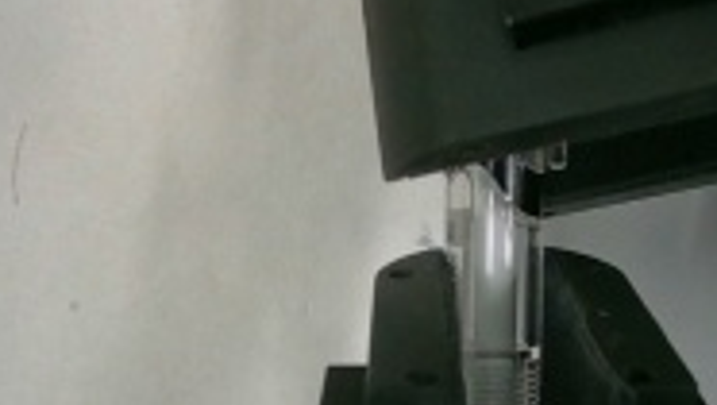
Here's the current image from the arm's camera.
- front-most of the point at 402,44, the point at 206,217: the point at 402,44
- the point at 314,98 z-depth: 15 cm
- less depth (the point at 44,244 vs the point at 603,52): the point at 603,52
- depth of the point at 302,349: 15 cm
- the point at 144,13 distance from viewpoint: 15 cm
